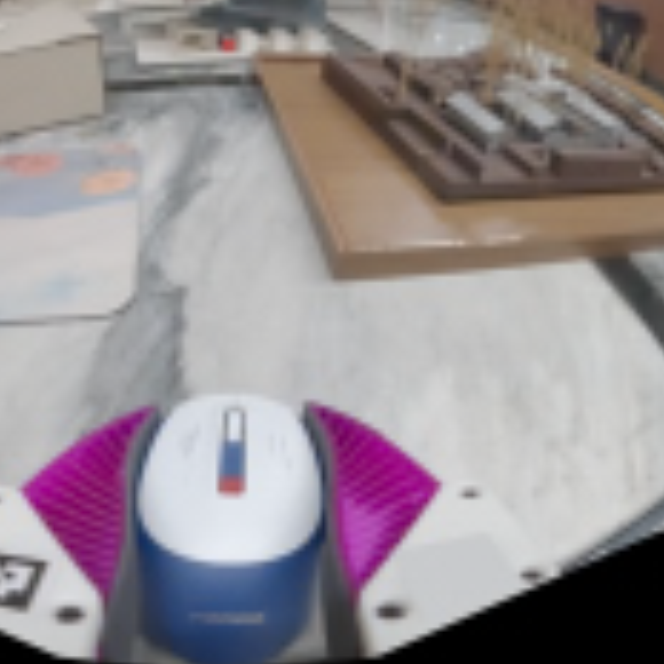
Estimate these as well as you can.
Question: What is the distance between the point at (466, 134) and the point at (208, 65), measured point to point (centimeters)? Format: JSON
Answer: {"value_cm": 35.8}

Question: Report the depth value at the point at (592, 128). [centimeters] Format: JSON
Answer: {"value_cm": 43.3}

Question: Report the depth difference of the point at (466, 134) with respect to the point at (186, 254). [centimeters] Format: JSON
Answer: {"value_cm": 11.3}

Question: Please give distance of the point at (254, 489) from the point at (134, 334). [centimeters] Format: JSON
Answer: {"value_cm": 14.7}

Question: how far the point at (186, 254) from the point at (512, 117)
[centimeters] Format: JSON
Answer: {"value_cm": 32.2}

